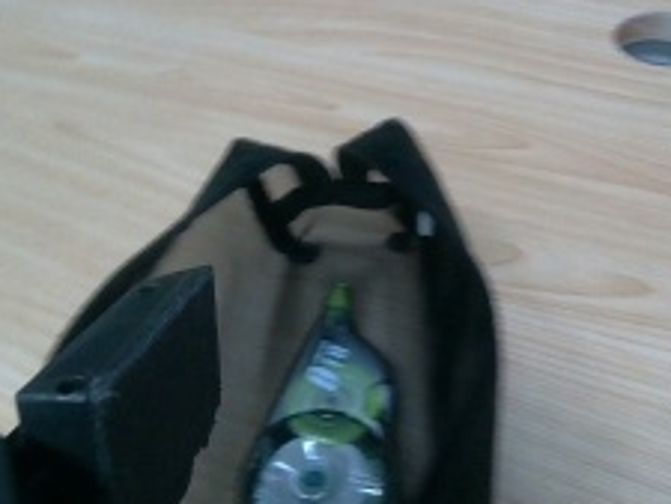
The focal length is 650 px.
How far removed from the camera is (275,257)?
0.275m

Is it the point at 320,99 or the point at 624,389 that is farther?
the point at 320,99

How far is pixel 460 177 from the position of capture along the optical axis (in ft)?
0.941

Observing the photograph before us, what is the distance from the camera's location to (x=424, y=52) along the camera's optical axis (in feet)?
1.161

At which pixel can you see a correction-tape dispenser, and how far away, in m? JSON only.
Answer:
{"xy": [326, 451], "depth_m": 0.198}

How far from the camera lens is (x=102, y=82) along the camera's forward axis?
1.262ft

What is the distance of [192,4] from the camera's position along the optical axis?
0.427 metres

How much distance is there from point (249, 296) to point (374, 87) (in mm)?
139

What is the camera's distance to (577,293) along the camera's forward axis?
237mm

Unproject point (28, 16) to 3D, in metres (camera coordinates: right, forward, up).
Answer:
(-0.202, 0.451, 0.155)

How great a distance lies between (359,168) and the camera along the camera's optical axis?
0.235 metres

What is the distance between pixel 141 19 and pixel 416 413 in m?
0.325

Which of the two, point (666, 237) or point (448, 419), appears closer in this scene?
point (448, 419)

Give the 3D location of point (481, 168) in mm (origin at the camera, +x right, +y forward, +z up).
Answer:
(66, 288, 37)

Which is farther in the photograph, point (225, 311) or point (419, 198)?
point (225, 311)

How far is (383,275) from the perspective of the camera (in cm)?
25.9

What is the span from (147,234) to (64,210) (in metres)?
0.049

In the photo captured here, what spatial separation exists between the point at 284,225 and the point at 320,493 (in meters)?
0.108
